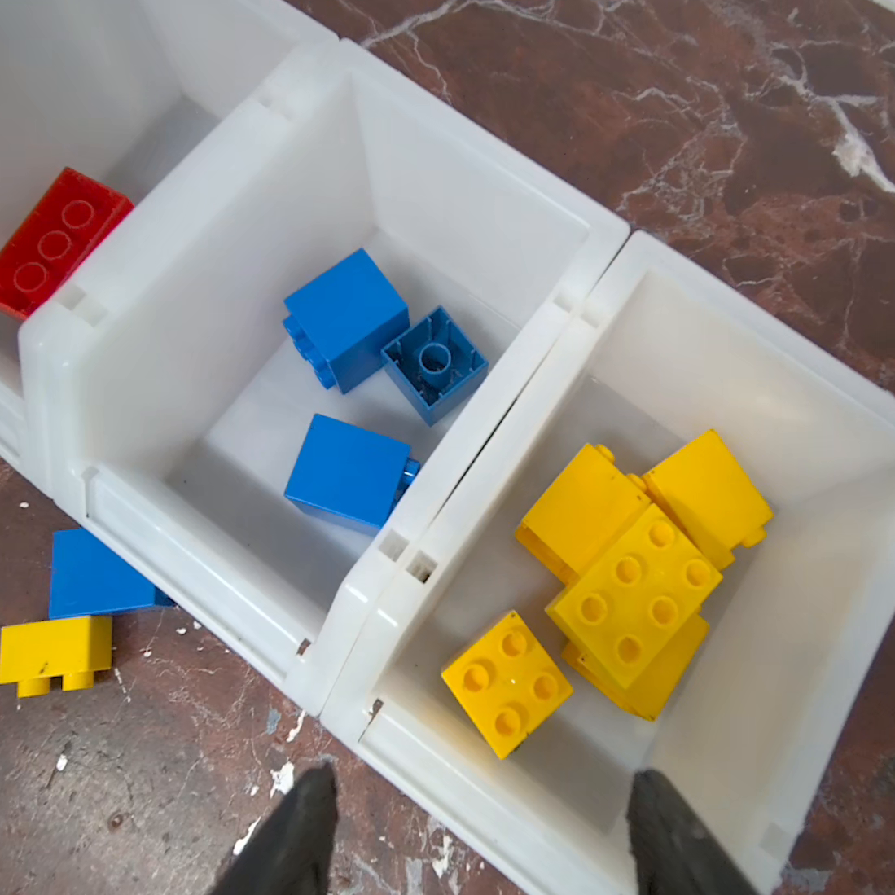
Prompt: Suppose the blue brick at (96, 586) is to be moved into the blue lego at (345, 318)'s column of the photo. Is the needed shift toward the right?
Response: Yes.

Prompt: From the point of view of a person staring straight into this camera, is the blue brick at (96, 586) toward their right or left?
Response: Right.

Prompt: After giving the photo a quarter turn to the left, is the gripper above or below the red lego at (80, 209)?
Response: Above.

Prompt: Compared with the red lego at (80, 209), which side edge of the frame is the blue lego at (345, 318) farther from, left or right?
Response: Left.

